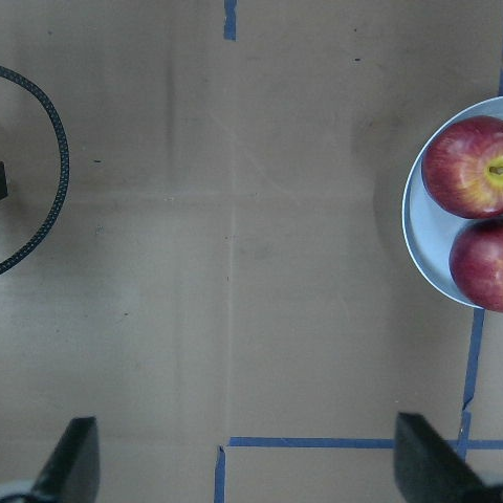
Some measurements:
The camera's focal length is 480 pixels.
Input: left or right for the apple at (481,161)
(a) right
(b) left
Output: a
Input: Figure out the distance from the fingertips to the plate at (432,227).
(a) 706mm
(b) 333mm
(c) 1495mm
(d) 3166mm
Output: b
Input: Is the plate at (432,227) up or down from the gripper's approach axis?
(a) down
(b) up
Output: b
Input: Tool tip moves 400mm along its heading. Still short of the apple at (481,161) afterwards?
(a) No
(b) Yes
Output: a
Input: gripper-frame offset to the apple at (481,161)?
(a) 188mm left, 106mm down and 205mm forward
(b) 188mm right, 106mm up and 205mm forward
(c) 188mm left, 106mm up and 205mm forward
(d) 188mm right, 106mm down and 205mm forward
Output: b
